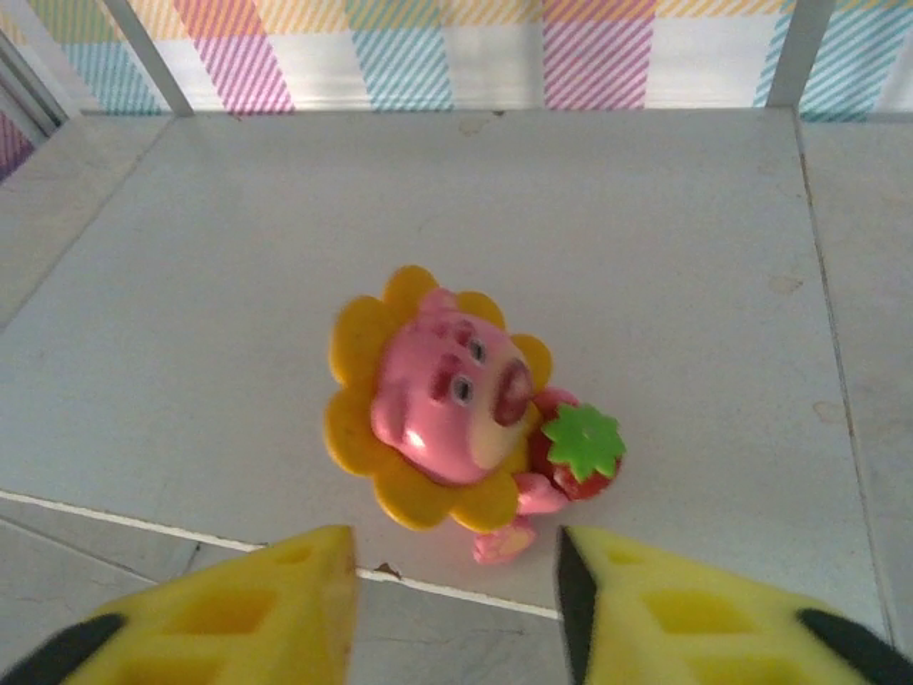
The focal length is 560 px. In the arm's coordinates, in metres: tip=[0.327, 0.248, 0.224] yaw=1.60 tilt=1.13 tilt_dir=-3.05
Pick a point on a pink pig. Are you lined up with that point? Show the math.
Pink pig: pixel (454, 384)
Where the gripper would land if lowered straight down: (490, 621)
Error right in the picture ≈ 0.001 m
Error up in the picture ≈ 0.029 m
Picture right, in the arm's axes = (cos(yaw), sin(yaw)) = (cos(1.60), sin(1.60)) = (-0.029, 1.000)
Picture up, in the arm's axes = (-sin(yaw), cos(yaw)) = (-1.000, -0.029)
Move = error right × picture right + error up × picture up = 0.001 × (-0.029, 1.000) + 0.029 × (-1.000, -0.029) = (-0.029, 0.000) m
Target = tip + move = (0.327, 0.248) + (-0.029, 0.000) = (0.298, 0.248) m
Length of the move = √((-0.029)² + 0.000²) = 0.029 m
Lined up (within 0.02 m)? 0.029 ≥ 0.02, so no
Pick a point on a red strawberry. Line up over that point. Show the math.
Red strawberry: pixel (591, 450)
Where the gripper would land if lowered straight down: (490, 621)
Error right in the picture ≈ 0.027 m
Error up in the picture ≈ 0.027 m
Picture right, in the arm's axes = (cos(yaw), sin(yaw)) = (cos(1.60), sin(1.60)) = (-0.029, 1.000)
Picture up, in the arm's axes = (-sin(yaw), cos(yaw)) = (-1.000, -0.029)
Move = error right × picture right + error up × picture up = 0.027 × (-0.029, 1.000) + 0.027 × (-1.000, -0.029) = (-0.028, 0.026) m
Target = tip + move = (0.327, 0.248) + (-0.028, 0.026) = (0.299, 0.274) m
Length of the move = √((-0.028)² + 0.026²) = 0.038 m
Lined up before the move (within 0.02 m)? 0.038 ≥ 0.02, so no
